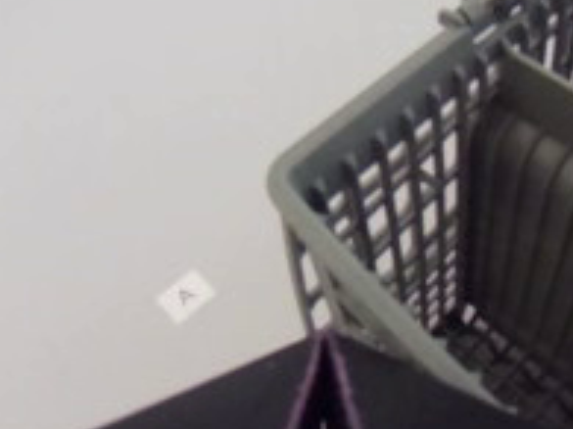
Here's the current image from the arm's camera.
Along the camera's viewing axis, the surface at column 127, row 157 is 28 cm out.
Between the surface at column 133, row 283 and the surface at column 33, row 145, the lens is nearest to the surface at column 133, row 283.
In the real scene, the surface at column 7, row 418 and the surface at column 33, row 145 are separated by 13 cm, point to point.
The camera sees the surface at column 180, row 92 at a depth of 30 cm.
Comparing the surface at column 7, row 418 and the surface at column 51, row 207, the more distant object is the surface at column 51, row 207.
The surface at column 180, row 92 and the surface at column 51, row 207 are 8 cm apart.
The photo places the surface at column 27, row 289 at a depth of 25 cm.
